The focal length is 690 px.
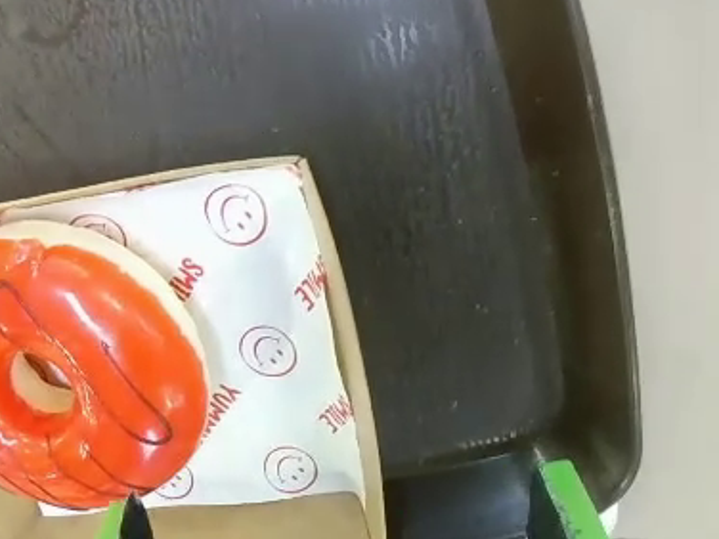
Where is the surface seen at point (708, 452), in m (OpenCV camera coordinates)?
(0.273, 0.136, 0.479)

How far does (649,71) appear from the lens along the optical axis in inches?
15.02

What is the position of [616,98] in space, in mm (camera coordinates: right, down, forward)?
(155, -102, 389)

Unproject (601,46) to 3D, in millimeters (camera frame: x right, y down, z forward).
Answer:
(144, -130, 378)

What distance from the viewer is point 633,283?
1.417 feet

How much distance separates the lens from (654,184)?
0.407 metres

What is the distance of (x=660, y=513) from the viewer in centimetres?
50.1

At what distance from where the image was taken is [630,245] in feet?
1.385

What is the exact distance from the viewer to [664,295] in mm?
434

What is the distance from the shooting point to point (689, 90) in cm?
38.4

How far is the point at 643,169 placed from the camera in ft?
1.325

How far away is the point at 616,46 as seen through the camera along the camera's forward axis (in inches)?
14.85
